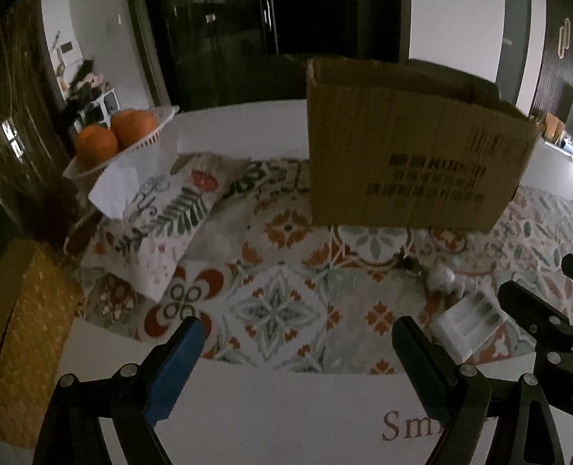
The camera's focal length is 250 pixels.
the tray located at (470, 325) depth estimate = 17 cm
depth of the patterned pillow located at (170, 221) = 24 cm
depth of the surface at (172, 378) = 7 cm
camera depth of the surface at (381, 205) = 24 cm
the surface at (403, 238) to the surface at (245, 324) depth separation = 4 cm
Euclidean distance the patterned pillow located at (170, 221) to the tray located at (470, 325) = 30 cm
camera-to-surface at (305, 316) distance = 21 cm
